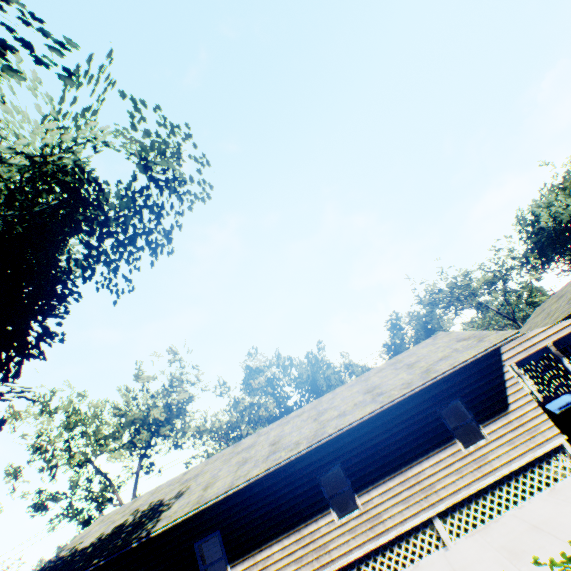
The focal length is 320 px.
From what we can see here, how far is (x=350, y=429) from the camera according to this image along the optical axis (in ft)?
39.2

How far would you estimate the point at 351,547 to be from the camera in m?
10.4

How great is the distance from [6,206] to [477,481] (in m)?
16.5

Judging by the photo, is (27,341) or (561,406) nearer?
(27,341)

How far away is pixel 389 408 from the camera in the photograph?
11928 millimetres

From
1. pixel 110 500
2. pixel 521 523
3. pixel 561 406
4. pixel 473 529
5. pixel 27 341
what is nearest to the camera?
pixel 521 523

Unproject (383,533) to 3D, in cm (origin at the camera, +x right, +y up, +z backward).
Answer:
(326, -821, -1037)

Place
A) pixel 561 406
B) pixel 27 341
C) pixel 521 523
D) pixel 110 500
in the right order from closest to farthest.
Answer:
pixel 521 523 < pixel 27 341 < pixel 561 406 < pixel 110 500

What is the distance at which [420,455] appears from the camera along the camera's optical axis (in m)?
11.0

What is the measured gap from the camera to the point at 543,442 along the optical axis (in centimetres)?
1033

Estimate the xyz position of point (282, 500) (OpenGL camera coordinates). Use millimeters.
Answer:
(-80, -7772, -11504)

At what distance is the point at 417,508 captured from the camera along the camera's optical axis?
34.2 feet

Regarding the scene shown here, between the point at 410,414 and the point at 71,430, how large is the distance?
26.3 m

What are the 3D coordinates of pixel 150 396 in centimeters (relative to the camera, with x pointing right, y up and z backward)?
(-1203, -999, -2920)

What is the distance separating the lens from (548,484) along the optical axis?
10405 millimetres

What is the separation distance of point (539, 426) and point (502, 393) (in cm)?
141

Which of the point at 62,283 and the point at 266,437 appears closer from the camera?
the point at 62,283

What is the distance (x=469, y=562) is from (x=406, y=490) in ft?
8.21

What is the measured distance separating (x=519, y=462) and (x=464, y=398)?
2.40 m

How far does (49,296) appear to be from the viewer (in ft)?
39.1

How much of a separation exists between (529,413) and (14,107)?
18.4 m

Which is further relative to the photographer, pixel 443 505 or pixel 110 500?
pixel 110 500

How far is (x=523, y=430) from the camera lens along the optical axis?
34.8 feet
